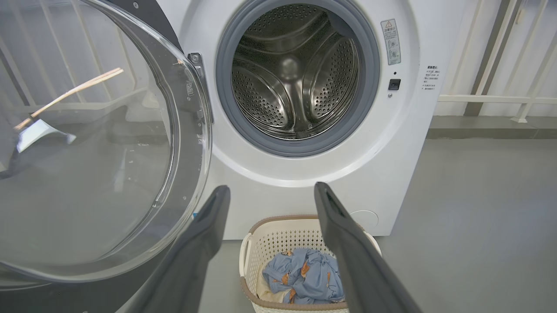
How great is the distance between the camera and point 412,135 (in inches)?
18.14

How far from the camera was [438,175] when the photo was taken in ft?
2.968

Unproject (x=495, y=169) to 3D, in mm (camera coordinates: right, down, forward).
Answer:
(975, 81, 926)

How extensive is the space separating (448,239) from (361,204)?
0.317 m

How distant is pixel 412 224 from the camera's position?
0.674m

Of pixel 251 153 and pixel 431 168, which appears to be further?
pixel 431 168

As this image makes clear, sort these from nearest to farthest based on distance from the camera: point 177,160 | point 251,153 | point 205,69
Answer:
1. point 177,160
2. point 205,69
3. point 251,153

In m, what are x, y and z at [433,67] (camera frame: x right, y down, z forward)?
(0.290, -0.158, 0.394)

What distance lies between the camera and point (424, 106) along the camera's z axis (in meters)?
0.430

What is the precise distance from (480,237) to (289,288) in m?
0.607

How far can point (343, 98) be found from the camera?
0.466 m

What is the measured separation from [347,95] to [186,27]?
0.332 meters

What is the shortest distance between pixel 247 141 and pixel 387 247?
0.492 metres

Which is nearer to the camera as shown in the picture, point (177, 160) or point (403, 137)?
point (177, 160)

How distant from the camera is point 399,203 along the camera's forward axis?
0.556 m

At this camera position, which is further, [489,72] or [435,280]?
[489,72]

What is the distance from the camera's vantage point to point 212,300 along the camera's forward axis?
19.07 inches

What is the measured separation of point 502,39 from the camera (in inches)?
41.45

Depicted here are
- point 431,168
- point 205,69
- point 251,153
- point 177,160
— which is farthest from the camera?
point 431,168

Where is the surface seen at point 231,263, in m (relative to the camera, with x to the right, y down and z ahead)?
(-0.123, 0.297, 0.567)

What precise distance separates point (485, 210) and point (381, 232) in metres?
0.434

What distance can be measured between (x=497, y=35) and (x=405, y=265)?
1309 millimetres

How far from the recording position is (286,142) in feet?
1.638
